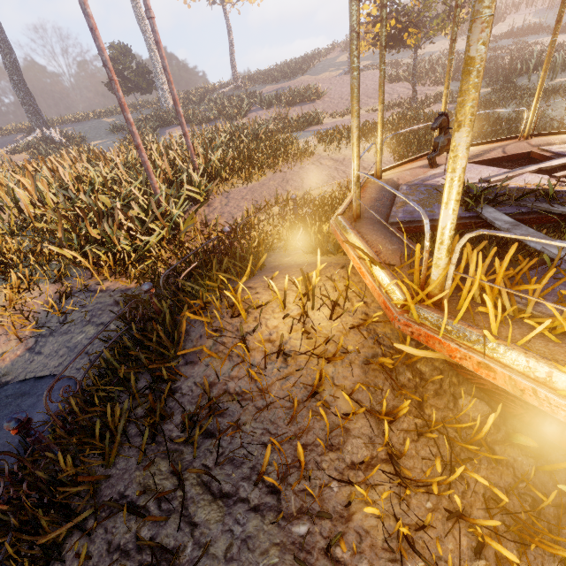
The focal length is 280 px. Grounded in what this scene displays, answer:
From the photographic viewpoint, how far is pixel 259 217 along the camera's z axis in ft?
21.9

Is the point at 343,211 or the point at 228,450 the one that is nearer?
the point at 228,450

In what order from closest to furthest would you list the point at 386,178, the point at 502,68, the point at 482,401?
1. the point at 482,401
2. the point at 386,178
3. the point at 502,68

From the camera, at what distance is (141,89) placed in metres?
30.7

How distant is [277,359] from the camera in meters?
2.72

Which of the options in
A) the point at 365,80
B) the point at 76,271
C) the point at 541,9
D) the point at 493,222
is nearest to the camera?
the point at 493,222

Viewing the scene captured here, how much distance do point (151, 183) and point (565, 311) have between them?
302 inches

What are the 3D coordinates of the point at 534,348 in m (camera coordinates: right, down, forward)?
(1.52, 0.40, 1.71)

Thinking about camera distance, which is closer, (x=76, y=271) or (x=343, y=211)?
(x=343, y=211)

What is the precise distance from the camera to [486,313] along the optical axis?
6.62ft

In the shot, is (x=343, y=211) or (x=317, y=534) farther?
(x=343, y=211)

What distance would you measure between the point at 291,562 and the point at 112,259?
20.7 ft

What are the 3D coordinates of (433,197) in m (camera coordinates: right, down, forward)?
(2.26, -1.28, 4.25)

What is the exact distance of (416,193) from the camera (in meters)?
4.53

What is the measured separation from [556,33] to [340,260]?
5.94 metres

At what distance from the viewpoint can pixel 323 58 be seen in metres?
37.2

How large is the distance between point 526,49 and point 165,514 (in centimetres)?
3222

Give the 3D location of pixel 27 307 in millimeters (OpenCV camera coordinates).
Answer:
(-4754, 453, 5273)

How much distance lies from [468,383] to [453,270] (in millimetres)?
1128

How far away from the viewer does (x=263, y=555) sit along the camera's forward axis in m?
1.83

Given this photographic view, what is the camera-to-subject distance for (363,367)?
256 centimetres

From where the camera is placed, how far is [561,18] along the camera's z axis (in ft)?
16.4

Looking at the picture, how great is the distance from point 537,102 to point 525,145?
0.79 m
